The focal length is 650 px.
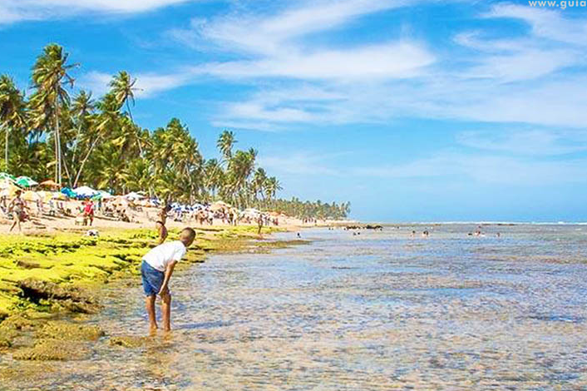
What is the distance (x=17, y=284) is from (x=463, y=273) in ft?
66.9

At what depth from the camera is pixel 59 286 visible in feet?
50.5

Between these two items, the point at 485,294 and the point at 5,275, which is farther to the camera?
the point at 485,294

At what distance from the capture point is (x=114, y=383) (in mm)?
7947

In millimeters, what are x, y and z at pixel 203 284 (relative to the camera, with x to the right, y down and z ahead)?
(-3061, 3008, 21854)

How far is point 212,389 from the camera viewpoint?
7.82m

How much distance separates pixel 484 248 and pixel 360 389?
170 feet

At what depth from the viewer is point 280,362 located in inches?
380

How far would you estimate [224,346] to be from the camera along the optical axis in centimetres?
1078

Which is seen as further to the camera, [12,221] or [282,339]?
[12,221]

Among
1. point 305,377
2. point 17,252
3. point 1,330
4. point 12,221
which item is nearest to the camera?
point 305,377

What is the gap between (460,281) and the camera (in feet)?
82.1

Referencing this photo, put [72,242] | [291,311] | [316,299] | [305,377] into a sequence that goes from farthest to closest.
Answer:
[72,242] → [316,299] → [291,311] → [305,377]

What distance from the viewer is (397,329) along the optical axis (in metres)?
13.1

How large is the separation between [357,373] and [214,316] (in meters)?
6.02

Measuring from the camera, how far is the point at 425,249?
55.3m

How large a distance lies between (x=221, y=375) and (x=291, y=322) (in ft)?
17.5

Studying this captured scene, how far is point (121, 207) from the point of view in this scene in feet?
257

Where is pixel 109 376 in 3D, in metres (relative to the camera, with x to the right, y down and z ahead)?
(-2.40, 2.36, 8.28)

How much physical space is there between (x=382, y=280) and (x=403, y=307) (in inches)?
312

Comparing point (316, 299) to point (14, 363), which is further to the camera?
point (316, 299)

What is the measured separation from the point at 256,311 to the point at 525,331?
593 centimetres

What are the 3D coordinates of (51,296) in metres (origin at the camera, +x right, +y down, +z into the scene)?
(-5.57, 2.32, 14.60)
